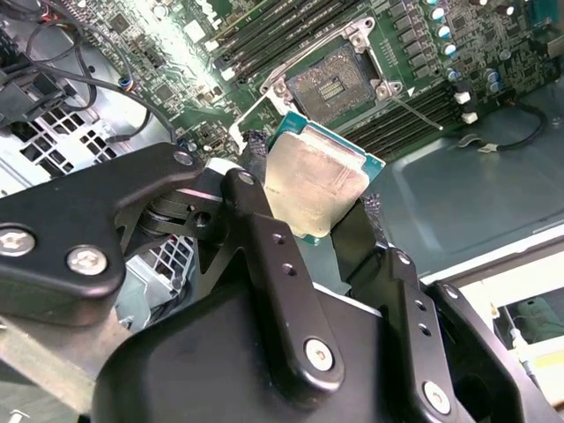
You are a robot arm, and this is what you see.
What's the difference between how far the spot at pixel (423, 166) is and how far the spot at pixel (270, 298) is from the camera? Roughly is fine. Roughly 24cm
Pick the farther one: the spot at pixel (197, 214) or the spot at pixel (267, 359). The spot at pixel (197, 214)
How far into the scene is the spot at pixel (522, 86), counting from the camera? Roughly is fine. Roughly 28cm
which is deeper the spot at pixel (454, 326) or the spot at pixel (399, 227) The spot at pixel (399, 227)
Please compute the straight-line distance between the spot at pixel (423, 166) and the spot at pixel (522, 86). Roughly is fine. Roughly 10cm
